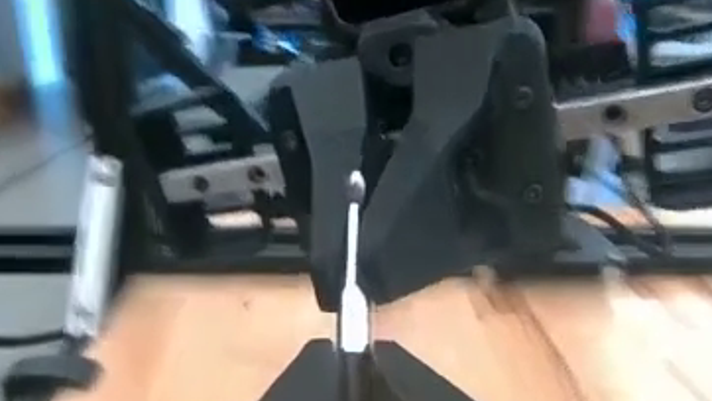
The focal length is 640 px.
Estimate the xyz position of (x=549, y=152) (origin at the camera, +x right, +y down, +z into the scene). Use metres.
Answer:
(0.046, -0.011, 0.161)

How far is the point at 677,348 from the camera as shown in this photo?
0.460m

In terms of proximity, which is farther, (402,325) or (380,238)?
(402,325)

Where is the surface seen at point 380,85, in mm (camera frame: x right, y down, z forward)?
(6, -32, 188)

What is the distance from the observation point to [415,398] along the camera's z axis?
0.269 ft

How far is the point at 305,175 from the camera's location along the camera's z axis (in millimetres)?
180

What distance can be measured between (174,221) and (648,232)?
0.525 metres

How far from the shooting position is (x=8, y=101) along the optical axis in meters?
4.526

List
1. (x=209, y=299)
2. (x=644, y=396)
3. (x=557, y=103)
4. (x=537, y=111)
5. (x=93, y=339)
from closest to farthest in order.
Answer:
(x=537, y=111), (x=557, y=103), (x=644, y=396), (x=93, y=339), (x=209, y=299)

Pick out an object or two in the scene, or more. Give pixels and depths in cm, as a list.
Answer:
- thin stick (345, 297): 11.0 cm

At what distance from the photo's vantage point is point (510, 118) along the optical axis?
0.527 feet

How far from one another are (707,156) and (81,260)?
16.98 inches

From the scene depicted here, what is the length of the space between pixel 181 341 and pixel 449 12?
1.099 ft

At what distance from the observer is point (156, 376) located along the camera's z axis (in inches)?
15.87

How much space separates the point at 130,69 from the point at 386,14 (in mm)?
364

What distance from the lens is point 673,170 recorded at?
0.181 meters

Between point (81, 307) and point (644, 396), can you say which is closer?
point (644, 396)

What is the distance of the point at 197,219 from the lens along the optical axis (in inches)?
8.64
